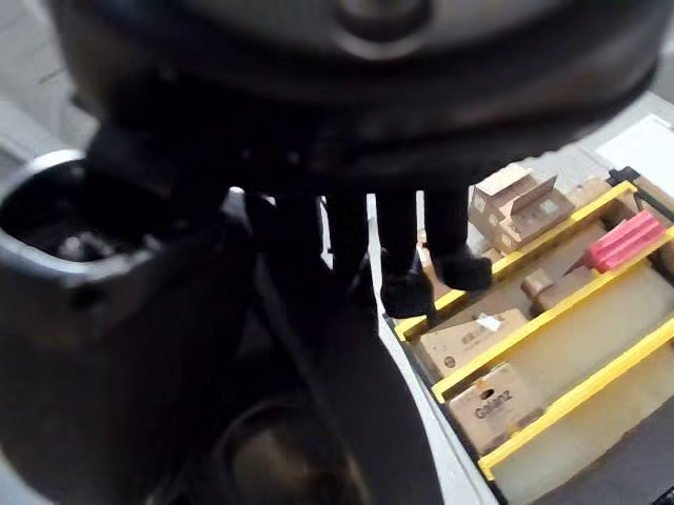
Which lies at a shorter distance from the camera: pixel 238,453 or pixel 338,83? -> pixel 338,83
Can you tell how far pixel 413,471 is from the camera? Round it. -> 9 cm
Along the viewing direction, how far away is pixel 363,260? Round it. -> 12 cm
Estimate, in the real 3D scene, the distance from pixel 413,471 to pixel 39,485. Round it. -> 9 cm
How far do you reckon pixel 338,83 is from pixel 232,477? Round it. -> 9 cm
